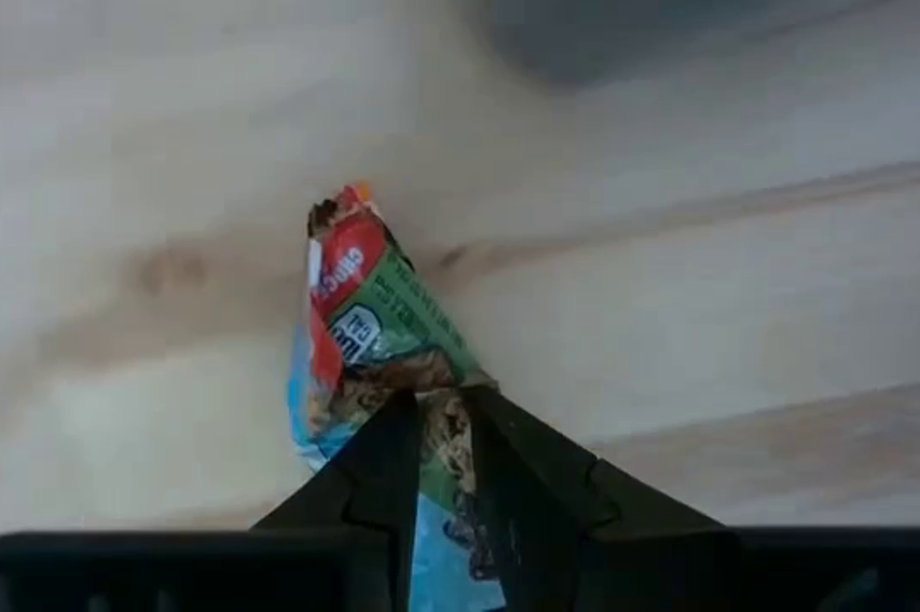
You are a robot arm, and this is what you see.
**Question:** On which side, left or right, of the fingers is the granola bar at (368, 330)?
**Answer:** Left.

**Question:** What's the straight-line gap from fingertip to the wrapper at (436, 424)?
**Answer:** 1 cm.

